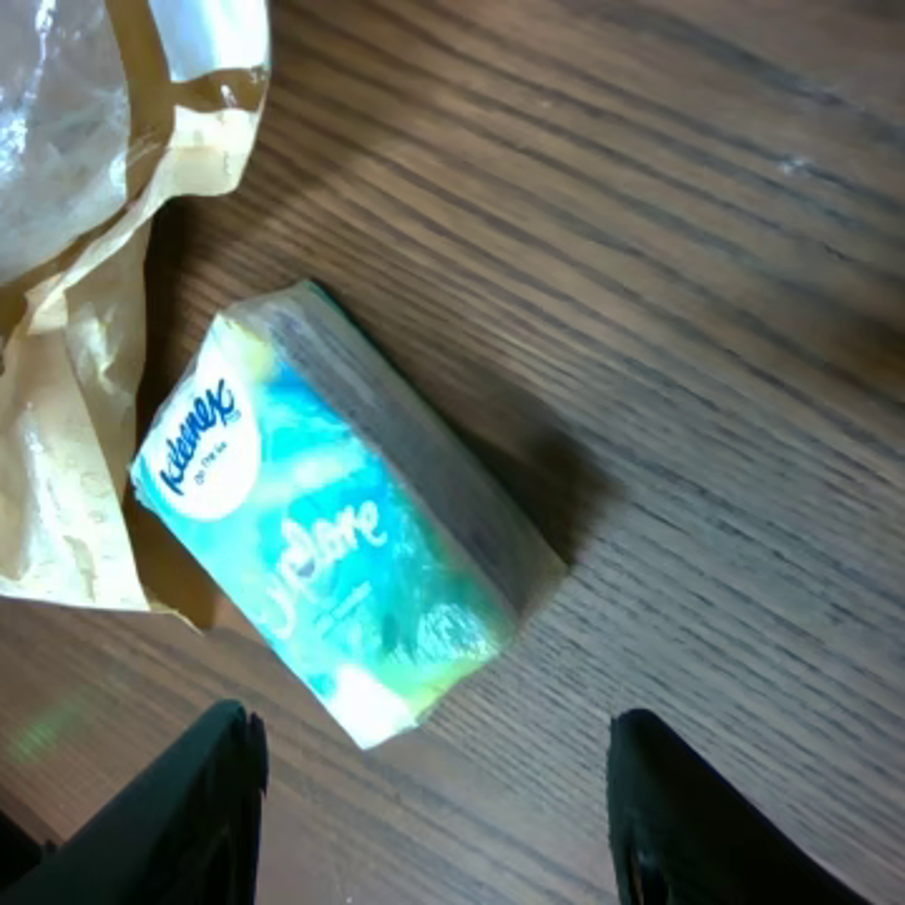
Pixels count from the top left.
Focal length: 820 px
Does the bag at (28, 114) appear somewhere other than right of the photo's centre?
Yes.
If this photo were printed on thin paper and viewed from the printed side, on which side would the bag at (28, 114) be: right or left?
Left.
